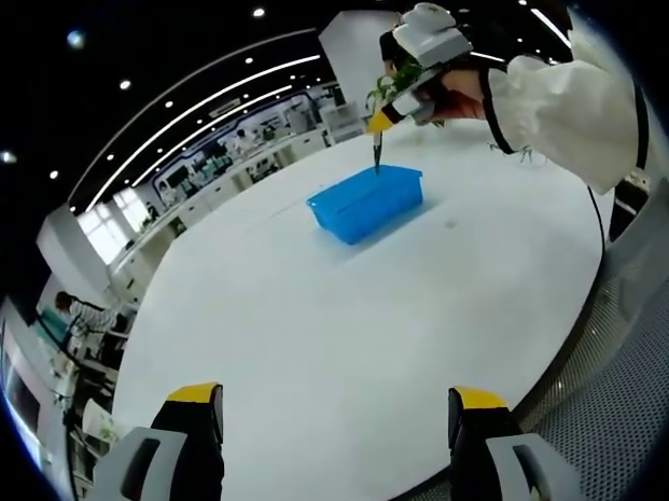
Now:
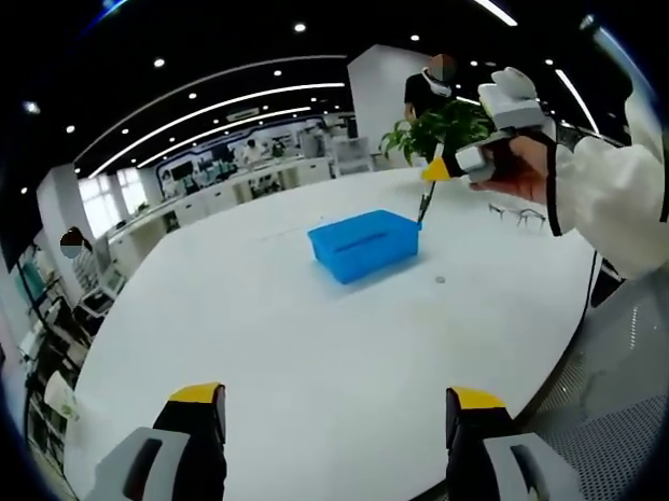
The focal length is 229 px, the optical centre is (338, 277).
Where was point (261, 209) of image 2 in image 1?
[261, 191]
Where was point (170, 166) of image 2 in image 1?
[165, 176]
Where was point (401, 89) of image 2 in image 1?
[377, 48]
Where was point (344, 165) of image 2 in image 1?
[337, 133]
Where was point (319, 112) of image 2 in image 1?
[301, 88]
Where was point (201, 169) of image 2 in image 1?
[197, 170]
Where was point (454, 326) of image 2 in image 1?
[471, 269]
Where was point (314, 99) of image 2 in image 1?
[293, 77]
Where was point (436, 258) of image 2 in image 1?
[443, 202]
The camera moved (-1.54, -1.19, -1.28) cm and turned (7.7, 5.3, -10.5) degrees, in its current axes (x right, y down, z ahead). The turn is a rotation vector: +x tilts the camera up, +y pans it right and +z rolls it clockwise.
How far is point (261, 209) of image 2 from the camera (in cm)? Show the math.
Same point in image 1: (261, 191)
Lens distortion: too large to triangulate
Estimated depth ≈ 81.4 cm
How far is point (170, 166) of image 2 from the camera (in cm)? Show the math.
Same point in image 1: (165, 176)
Lens distortion: too large to triangulate
Estimated depth ≈ 385.8 cm
